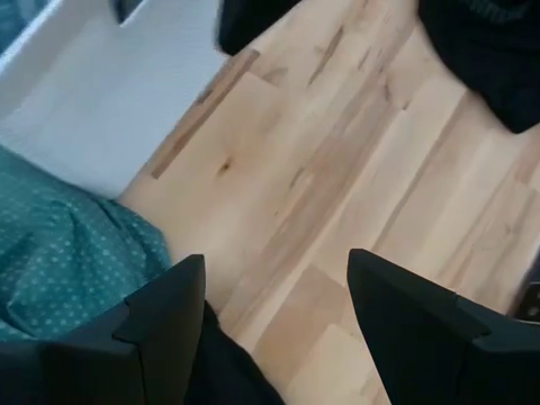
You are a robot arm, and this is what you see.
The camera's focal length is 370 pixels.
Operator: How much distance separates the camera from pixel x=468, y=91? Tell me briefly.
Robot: The picture puts pixel x=468, y=91 at a depth of 17.5 inches.
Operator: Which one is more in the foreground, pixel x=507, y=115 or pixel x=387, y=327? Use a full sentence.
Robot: Of pixel x=507, y=115 and pixel x=387, y=327, nearest the camera position is pixel x=387, y=327.
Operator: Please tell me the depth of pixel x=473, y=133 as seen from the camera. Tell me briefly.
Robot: Pixel x=473, y=133 is at a depth of 16.9 inches.
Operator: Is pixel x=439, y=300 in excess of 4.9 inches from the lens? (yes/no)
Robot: no
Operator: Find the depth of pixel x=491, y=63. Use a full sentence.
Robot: From the viewpoint of this photo, pixel x=491, y=63 is 17.1 inches away.
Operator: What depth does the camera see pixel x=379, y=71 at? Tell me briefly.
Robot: Along the camera's viewing axis, pixel x=379, y=71 is 17.5 inches out.
